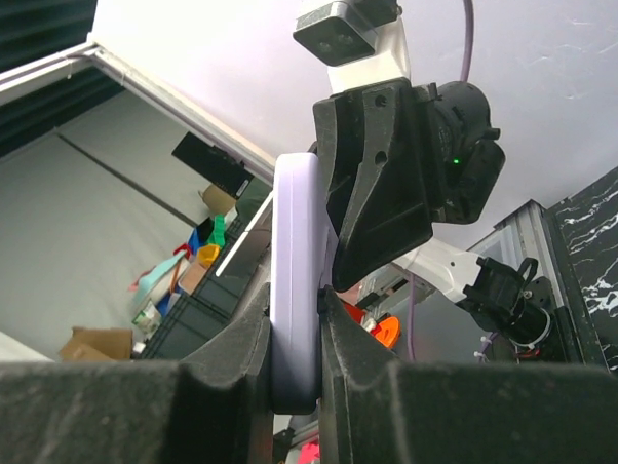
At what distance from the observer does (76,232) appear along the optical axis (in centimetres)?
272.6

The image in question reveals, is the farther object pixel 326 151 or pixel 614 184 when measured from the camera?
pixel 614 184

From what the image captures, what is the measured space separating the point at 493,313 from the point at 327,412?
1.741 ft

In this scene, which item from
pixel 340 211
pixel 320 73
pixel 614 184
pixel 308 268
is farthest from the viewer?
pixel 320 73

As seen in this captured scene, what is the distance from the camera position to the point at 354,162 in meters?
0.267

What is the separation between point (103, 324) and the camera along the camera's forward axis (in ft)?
8.059

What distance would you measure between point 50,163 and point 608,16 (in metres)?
3.323

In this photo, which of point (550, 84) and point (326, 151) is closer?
point (326, 151)

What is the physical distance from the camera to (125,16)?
2.628 ft

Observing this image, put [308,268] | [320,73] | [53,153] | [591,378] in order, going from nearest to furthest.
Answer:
[591,378]
[308,268]
[320,73]
[53,153]

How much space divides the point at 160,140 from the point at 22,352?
6.851ft

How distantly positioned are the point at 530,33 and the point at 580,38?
0.072 m

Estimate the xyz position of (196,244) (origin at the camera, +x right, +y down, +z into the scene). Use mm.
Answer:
(-826, 94, 2943)

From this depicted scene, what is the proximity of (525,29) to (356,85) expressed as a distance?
526mm

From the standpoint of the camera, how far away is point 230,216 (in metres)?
3.073

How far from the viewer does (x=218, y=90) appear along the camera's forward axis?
84.2 centimetres

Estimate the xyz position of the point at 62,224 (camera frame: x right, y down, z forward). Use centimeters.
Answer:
(-169.5, -5.4, 271.3)

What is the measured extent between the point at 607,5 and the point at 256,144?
64.1cm

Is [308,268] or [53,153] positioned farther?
[53,153]

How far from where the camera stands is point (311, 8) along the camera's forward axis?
242mm

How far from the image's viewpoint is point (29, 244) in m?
2.532

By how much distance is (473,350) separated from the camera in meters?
0.696

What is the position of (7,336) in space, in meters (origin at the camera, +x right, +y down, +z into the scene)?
(-1.577, 0.544, 2.047)
